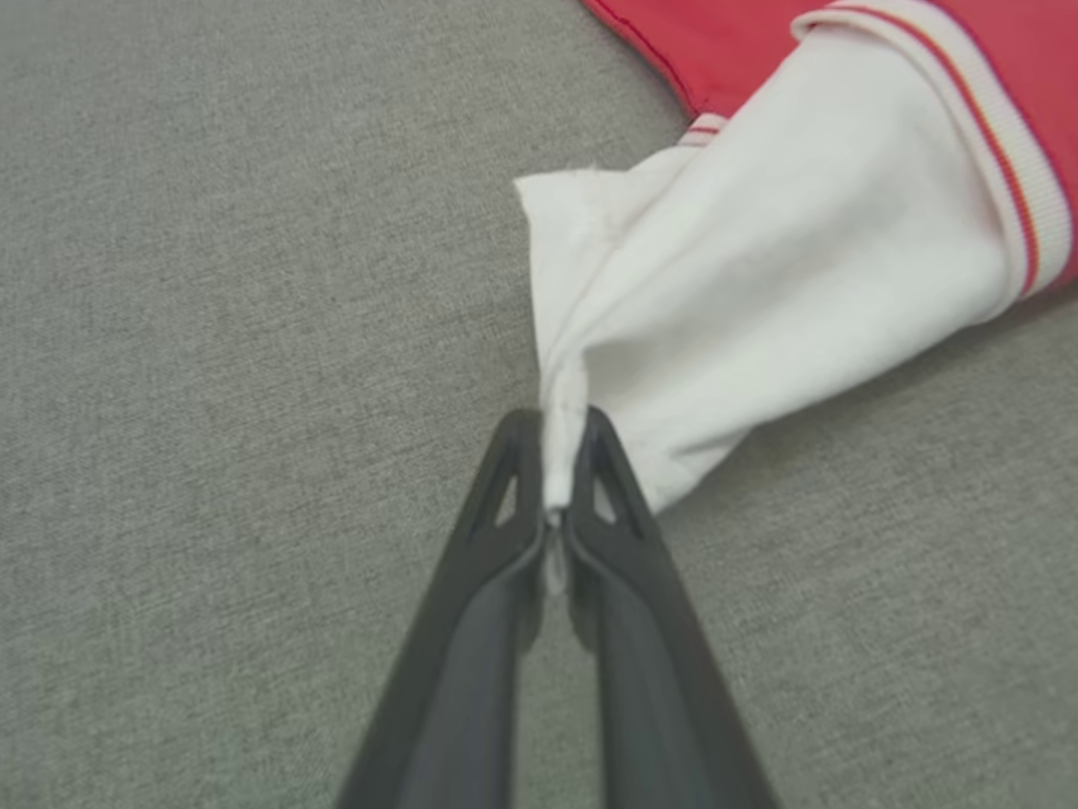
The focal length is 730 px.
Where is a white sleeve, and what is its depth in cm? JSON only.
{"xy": [764, 265], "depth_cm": 13.2}
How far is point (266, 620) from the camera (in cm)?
14.6
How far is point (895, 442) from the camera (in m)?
0.155
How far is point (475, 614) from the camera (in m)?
0.070
